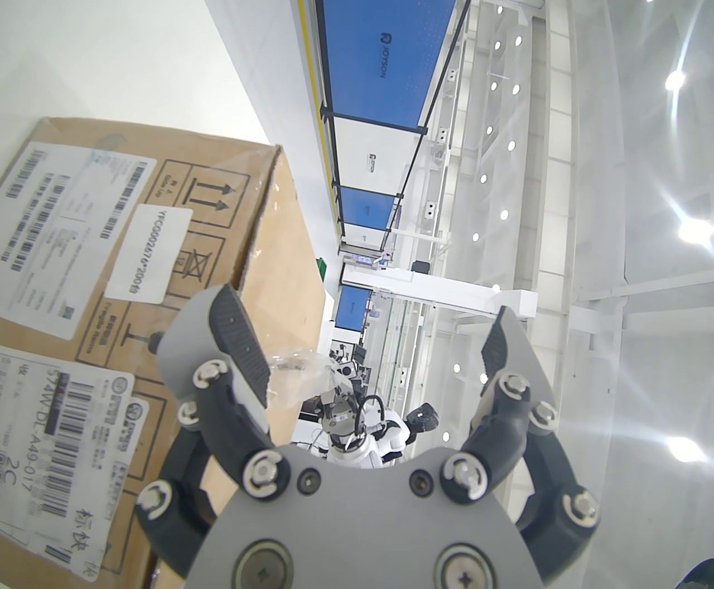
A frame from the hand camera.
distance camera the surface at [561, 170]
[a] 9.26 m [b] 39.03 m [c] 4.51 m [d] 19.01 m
c
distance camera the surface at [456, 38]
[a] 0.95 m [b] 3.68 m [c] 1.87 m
c
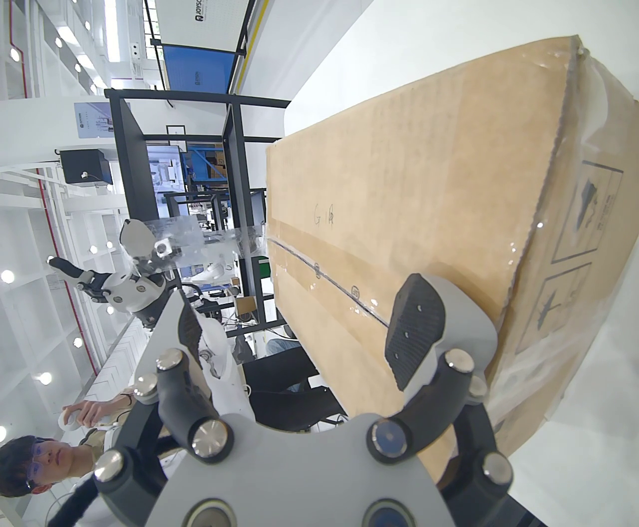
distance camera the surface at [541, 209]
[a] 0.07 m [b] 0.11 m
a
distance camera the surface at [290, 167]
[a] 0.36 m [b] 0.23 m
b
